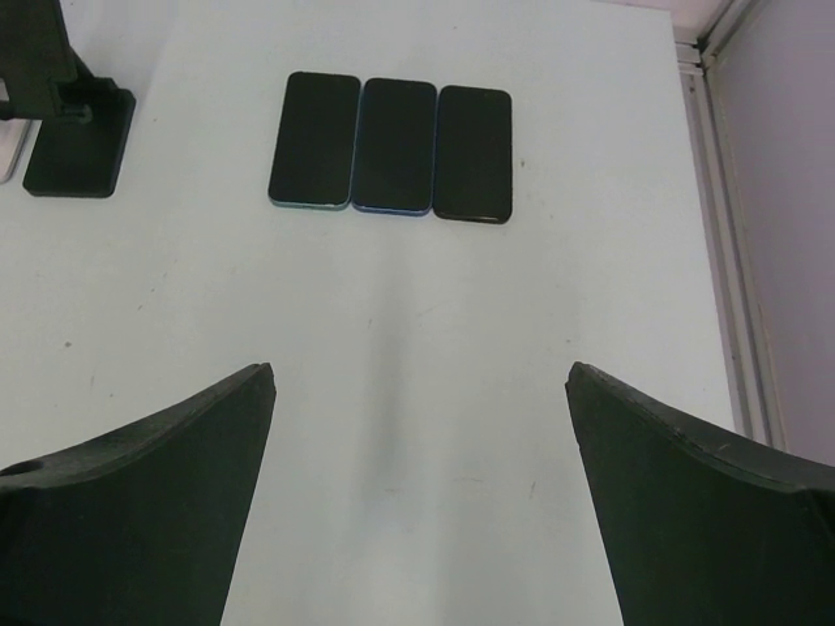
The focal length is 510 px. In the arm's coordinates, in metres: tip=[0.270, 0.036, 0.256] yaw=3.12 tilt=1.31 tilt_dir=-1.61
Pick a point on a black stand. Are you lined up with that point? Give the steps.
Black stand: pixel (78, 146)
Where the gripper would land if it went straight down: (400, 477)
Offset right in the image ≈ -0.282 m
Offset up in the image ≈ 0.267 m
Image right, in the arm's axes = (cos(yaw), sin(yaw)) = (cos(3.12), sin(3.12)) = (-1.000, 0.022)
Image up, in the arm's axes = (-sin(yaw), cos(yaw)) = (-0.022, -1.000)
Move = offset right × image right + offset up × image up = -0.282 × (-1.000, 0.022) + 0.267 × (-0.022, -1.000) = (0.276, -0.273) m
Target = tip + move = (0.270, 0.036) + (0.276, -0.273) = (0.546, -0.237) m
Length of the move = √(0.276² + (-0.273)²) = 0.388 m
Lined up (within 0.02 m)? 0.388 ≥ 0.02, so no
